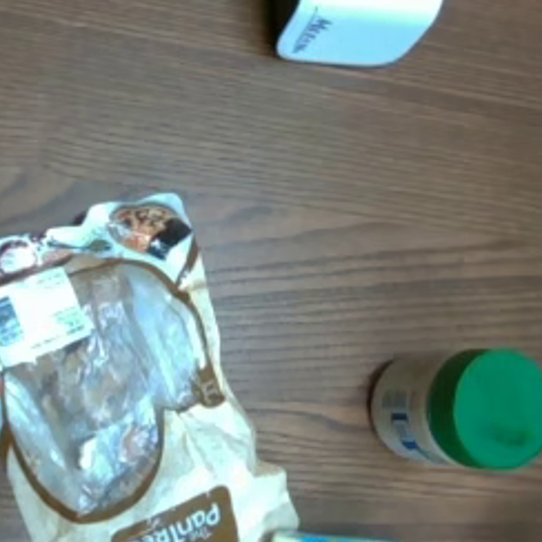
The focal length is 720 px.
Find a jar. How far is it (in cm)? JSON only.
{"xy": [463, 403], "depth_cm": 37.4}
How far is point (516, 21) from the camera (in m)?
0.498
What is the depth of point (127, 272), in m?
0.387
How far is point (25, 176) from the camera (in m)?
0.398
